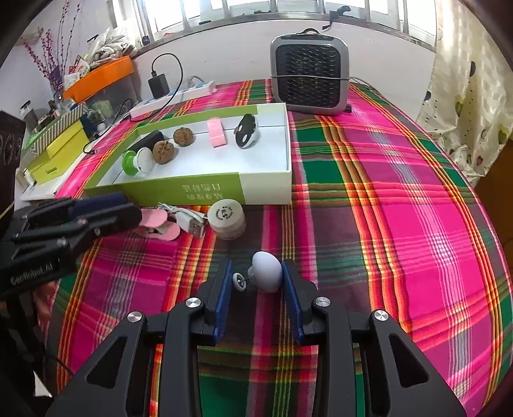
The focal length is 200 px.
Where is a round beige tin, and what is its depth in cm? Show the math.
Location: (226, 218)
Opposite edges: (218, 200), (236, 237)
Span in pixels = sqrt((236 - 218)^2 + (237 - 200)^2) = 41 px
Actual span ≈ 3.1 cm
Distance = focal length * actual span / span in pixels = 200 * 3.1 / 41 = 15.1 cm
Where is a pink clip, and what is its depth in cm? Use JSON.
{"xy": [160, 225], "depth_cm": 14.3}
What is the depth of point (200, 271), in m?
0.14
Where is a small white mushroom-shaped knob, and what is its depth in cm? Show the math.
Location: (266, 271)
Opposite edges: (260, 289), (272, 254)
Span in pixels = sqrt((272 - 260)^2 + (289 - 254)^2) = 37 px
Actual span ≈ 2.1 cm
Distance = focal length * actual span / span in pixels = 200 * 2.1 / 37 = 11.4 cm
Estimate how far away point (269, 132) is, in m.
0.24
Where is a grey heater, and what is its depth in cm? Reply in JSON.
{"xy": [309, 79], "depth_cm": 22.2}
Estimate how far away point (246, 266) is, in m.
0.13
